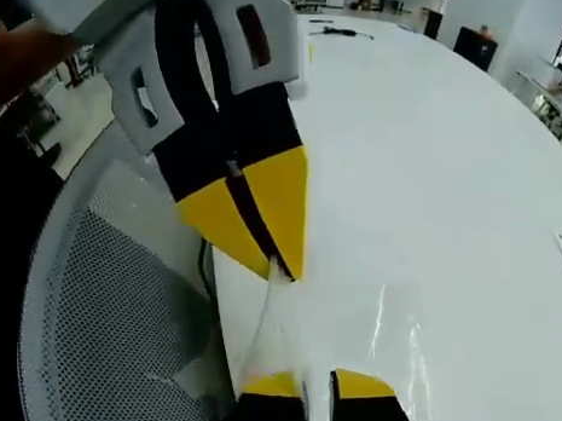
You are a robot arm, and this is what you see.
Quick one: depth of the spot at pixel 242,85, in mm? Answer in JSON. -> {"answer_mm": 76}
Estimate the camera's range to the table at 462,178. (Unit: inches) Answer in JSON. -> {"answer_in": 13.8}
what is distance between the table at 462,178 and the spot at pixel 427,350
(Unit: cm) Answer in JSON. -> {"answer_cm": 29.6}
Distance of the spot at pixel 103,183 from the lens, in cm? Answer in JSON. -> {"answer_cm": 21.2}
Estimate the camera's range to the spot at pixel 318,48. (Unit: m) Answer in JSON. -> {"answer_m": 0.718}
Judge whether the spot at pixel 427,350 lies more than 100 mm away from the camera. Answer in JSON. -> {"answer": true}
